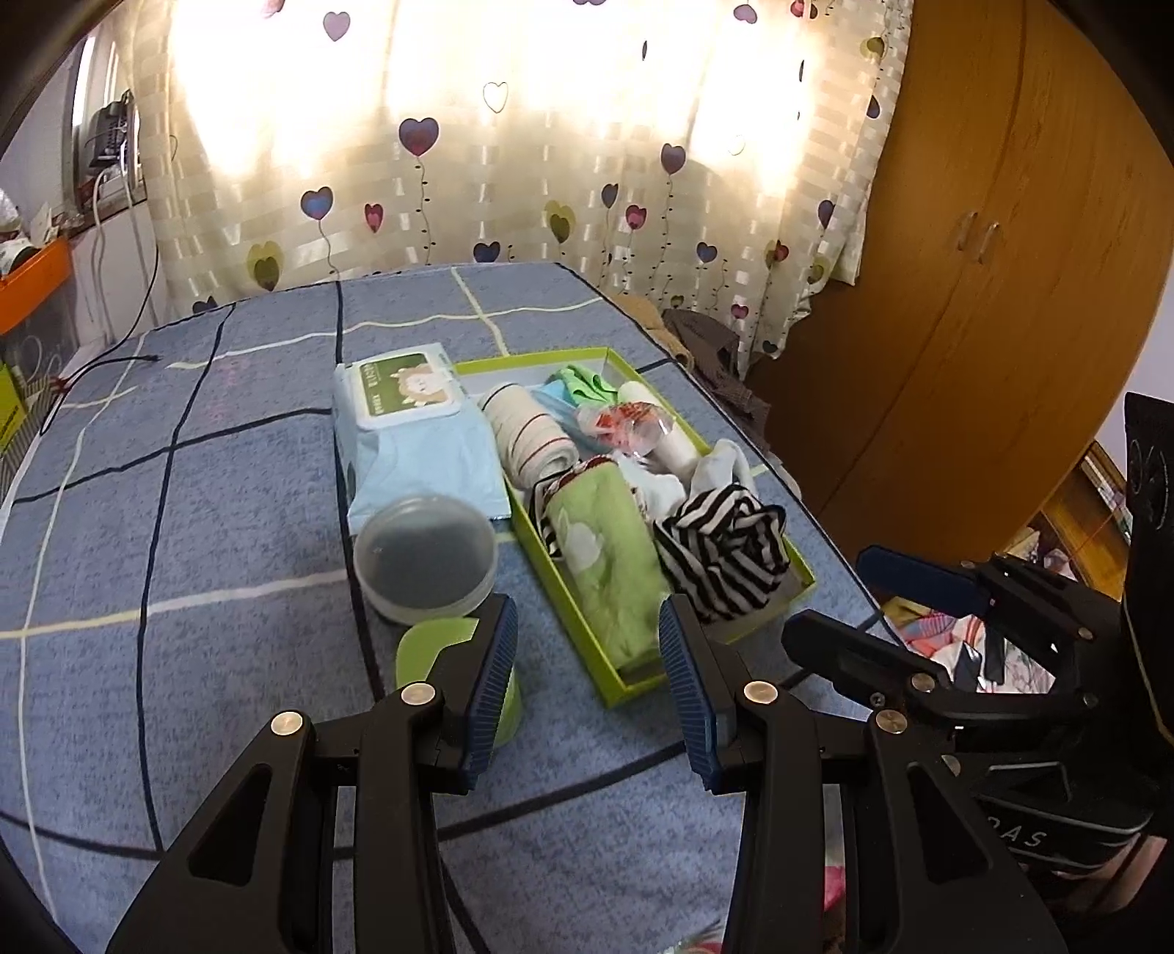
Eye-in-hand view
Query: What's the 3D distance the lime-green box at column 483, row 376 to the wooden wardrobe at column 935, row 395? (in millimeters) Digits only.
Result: 897
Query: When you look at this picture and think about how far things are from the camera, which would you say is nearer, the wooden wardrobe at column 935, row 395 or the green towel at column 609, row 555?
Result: green towel
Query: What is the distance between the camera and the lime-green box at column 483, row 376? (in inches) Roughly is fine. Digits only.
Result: 14
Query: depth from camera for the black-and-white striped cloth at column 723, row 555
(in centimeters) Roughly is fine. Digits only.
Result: 23
